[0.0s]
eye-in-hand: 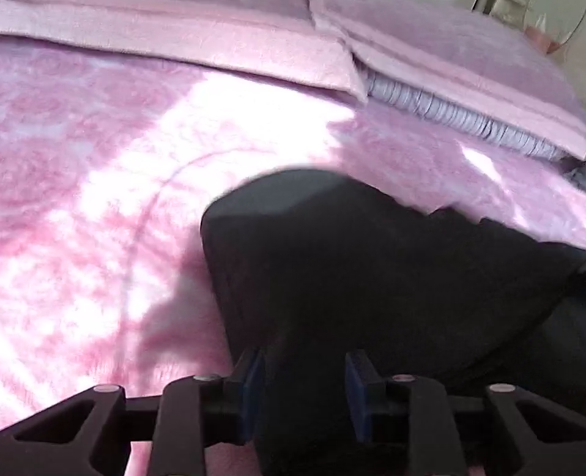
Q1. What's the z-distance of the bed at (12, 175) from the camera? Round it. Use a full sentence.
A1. From where the picture was taken, the bed at (12, 175) is about 0.30 meters away.

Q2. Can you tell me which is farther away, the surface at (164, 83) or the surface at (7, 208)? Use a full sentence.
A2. Between the surface at (164, 83) and the surface at (7, 208), the more distant from the lens is the surface at (164, 83).

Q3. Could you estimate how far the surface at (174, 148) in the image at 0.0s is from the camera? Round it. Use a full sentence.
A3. Judging by eye, the surface at (174, 148) in the image at 0.0s is 0.42 meters from the camera.

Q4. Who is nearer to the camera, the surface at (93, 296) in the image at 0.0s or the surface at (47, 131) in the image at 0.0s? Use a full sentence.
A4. From the camera's viewpoint, the closer of the surface at (93, 296) in the image at 0.0s and the surface at (47, 131) in the image at 0.0s is the surface at (93, 296) in the image at 0.0s.

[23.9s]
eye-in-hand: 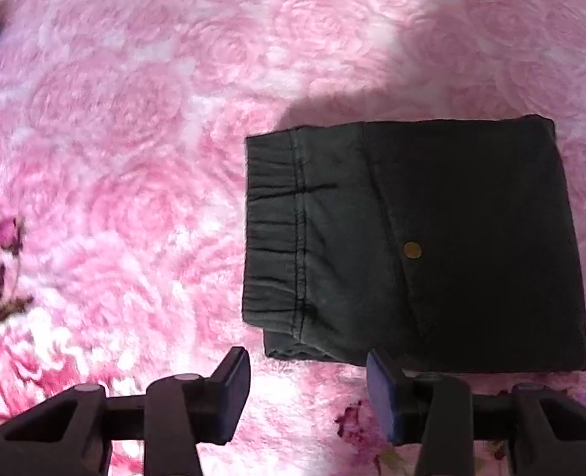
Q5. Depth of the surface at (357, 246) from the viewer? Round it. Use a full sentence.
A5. From the lens, the surface at (357, 246) is about 0.33 meters away.

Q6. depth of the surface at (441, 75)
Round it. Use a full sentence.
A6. The depth of the surface at (441, 75) is 0.48 meters.

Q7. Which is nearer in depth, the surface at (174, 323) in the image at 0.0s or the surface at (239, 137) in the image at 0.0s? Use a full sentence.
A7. Between the surface at (239, 137) in the image at 0.0s and the surface at (174, 323) in the image at 0.0s, the nearer to the camera turns out to be the surface at (174, 323) in the image at 0.0s.

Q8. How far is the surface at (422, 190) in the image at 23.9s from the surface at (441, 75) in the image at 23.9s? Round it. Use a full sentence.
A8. The 3D distance between the surface at (422, 190) in the image at 23.9s and the surface at (441, 75) in the image at 23.9s comes to 0.21 meters.

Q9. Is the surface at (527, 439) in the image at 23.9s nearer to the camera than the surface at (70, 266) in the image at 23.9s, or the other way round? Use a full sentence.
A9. The nearer to the camera, of the surface at (70, 266) in the image at 23.9s and the surface at (527, 439) in the image at 23.9s, is the surface at (527, 439) in the image at 23.9s.

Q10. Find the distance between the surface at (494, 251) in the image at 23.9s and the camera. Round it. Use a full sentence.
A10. The surface at (494, 251) in the image at 23.9s lies at roughly 0.34 meters from the camera.

